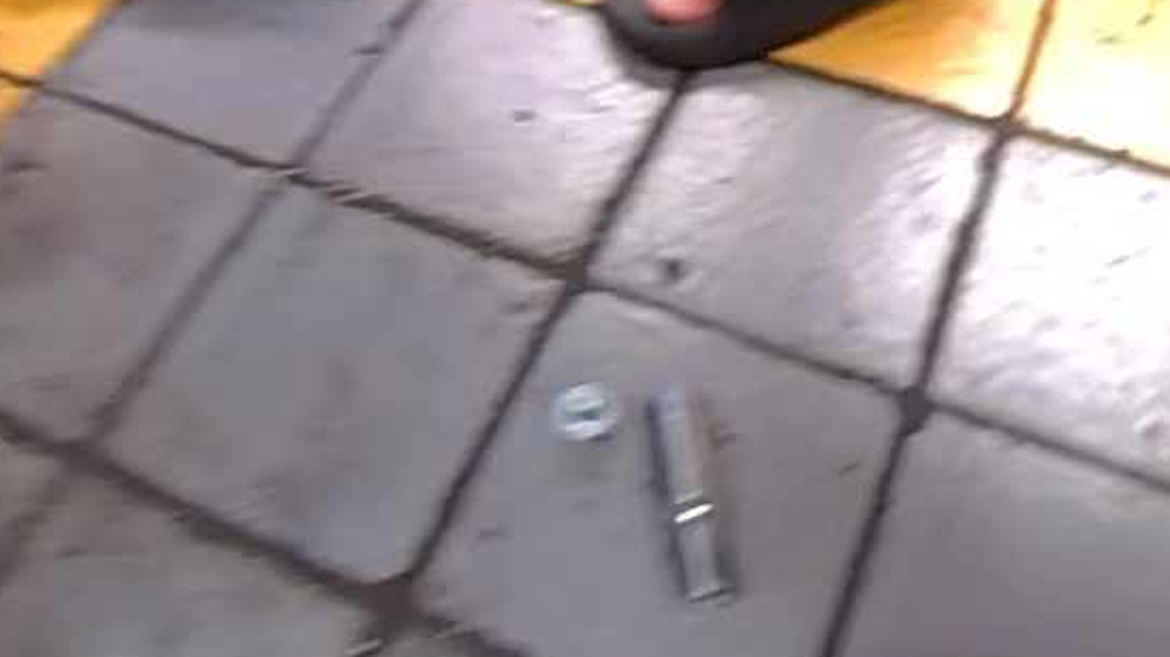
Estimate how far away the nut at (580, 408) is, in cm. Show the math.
Edges: (550, 412), (618, 412)
Actual span ≈ 2.8 cm
Span in pixels = 618 − 550 = 68 px
Focal length ≈ 1240 px
Distance = focal length × actual span ÷ span in pixels = 1240 × 2.8 ÷ 68 = 51.1 cm
